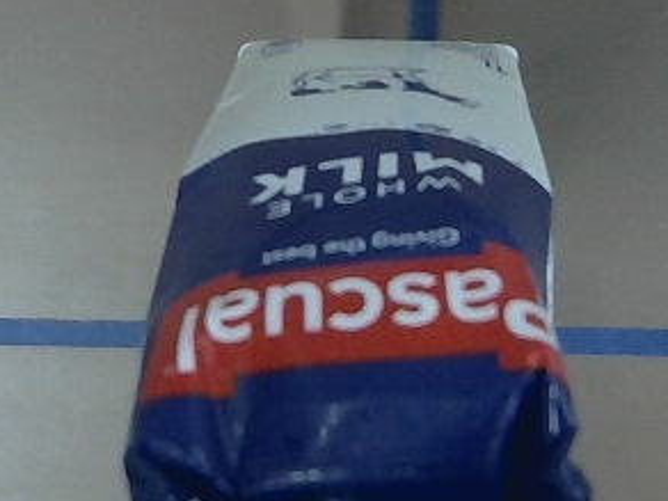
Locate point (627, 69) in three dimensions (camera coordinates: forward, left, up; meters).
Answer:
(0.354, -0.097, 0.060)

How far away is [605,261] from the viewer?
1.217 ft

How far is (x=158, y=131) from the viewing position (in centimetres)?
35.5

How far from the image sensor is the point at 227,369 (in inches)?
5.17

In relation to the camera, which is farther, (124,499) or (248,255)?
(124,499)

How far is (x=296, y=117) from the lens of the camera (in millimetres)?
194

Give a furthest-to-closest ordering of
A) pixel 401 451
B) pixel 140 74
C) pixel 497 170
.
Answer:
1. pixel 140 74
2. pixel 497 170
3. pixel 401 451

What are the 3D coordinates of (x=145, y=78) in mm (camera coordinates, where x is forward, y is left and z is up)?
(350, 63, 57)

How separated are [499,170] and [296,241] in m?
0.043

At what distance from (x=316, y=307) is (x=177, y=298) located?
0.067 ft

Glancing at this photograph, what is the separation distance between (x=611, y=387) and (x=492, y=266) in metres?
0.259

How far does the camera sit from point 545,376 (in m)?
0.129

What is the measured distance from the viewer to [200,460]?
0.409 ft

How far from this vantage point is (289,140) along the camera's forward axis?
0.597ft

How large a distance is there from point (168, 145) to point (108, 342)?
2.91 inches

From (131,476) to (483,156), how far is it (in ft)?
0.267

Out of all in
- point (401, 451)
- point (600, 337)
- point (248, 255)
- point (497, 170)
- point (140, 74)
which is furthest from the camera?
point (600, 337)

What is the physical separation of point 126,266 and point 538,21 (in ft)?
0.531

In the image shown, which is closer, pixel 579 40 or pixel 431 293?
pixel 431 293

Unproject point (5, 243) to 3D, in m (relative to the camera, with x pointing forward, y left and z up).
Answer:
(0.364, 0.114, 0.002)

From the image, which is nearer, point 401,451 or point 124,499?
point 401,451

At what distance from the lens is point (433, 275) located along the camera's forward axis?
13.8 centimetres

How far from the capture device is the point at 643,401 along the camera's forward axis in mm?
385
